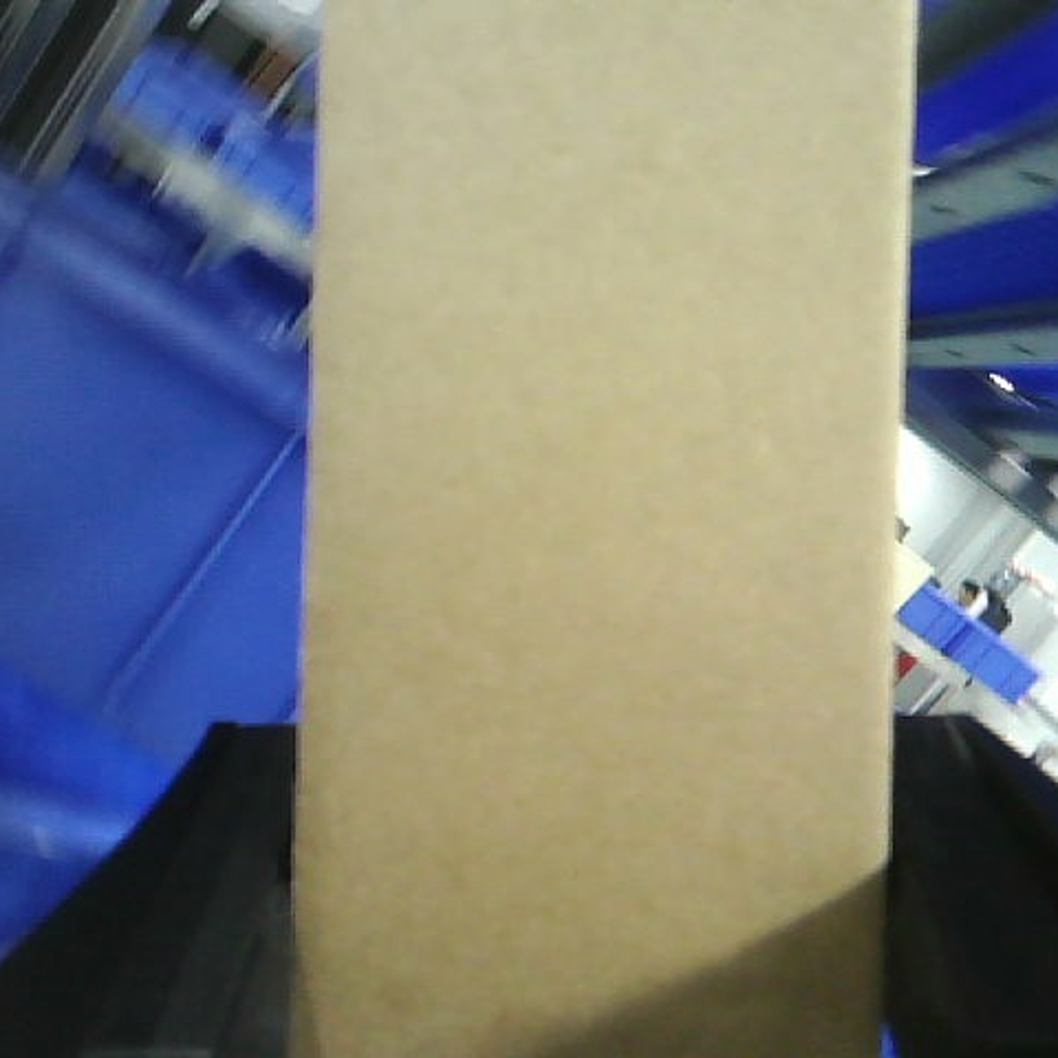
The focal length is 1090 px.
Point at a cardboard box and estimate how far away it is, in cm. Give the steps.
Position in the image: (600, 530)
Endpoints: (307, 519), (893, 538)
Size in pixels = √((893 − 307)² + (538 − 519)²) = 586 px
Actual size ≈ 4.7 cm
Distance from the camera = focal length × actual size / size in pixels = 1090 × 4.7 / 586 = 8.7 cm
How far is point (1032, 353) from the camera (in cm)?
74.7
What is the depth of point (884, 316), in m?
0.086
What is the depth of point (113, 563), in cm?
46.7
